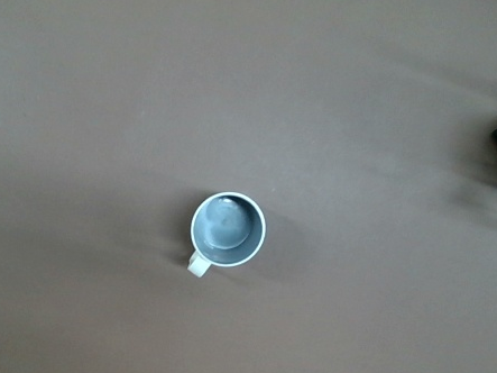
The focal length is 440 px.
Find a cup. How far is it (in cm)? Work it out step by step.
Location: (229, 221)
Edges: (227, 192), (227, 266)
Size in pixels = 266 - 192 = 74 px
Physical size ~ 9.7 cm
Distance = focal length * physical size / size in pixels = 440 * 9.7 / 74 = 57.7 cm
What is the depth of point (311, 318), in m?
0.59
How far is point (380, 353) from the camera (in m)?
0.60
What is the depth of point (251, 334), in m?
0.60
